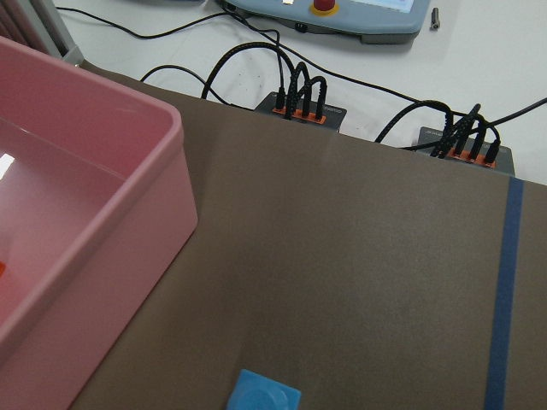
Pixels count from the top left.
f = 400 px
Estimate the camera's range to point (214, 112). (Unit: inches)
It's 13.1 inches away.
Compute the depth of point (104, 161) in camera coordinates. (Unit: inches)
That's 11.4 inches.
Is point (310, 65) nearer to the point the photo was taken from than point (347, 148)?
No
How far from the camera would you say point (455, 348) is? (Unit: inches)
The camera is 9.1 inches from point (455, 348).
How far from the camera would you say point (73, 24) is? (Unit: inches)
It's roughly 22.7 inches from the lens.
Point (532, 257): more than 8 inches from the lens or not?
Yes
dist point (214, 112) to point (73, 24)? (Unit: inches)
About 15.4 inches apart.
